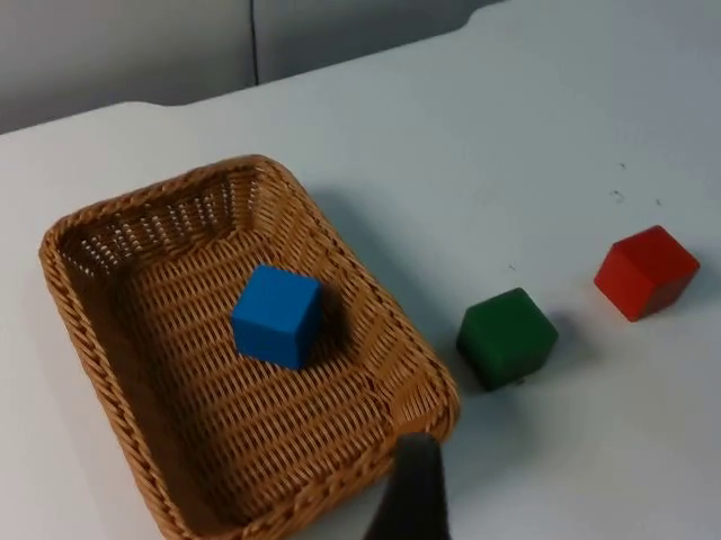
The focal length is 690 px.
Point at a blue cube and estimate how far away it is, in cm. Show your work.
Pixel: (276, 312)
Endpoints: (263, 359), (289, 273)
Span in pixels = sqrt((289 - 263)^2 + (359 - 273)^2) = 90 px
Physical span: about 6.6 cm
Depth = focal length * physical span / span in pixels = 690 * 6.6 / 90 = 50.6 cm
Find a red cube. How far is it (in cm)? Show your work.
Pixel: (647, 270)
Endpoints: (613, 303), (676, 241)
Span in pixels = sqrt((676 - 613)^2 + (303 - 241)^2) = 88 px
Physical span: about 6.7 cm
Depth = focal length * physical span / span in pixels = 690 * 6.7 / 88 = 52.5 cm
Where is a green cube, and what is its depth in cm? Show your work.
Pixel: (507, 336)
Endpoints: (469, 361), (542, 313)
Span in pixels = sqrt((542 - 469)^2 + (361 - 313)^2) = 87 px
Physical span: about 6.5 cm
Depth = focal length * physical span / span in pixels = 690 * 6.5 / 87 = 51.6 cm
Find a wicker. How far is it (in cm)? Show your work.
Pixel: (243, 447)
Endpoints: (105, 409), (375, 282)
Span in pixels = sqrt((375 - 105)^2 + (409 - 282)^2) = 298 px
Physical span: about 19.5 cm
Depth = focal length * physical span / span in pixels = 690 * 19.5 / 298 = 45.2 cm
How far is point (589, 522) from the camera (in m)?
0.463
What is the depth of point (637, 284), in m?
0.539
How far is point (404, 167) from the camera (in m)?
0.665
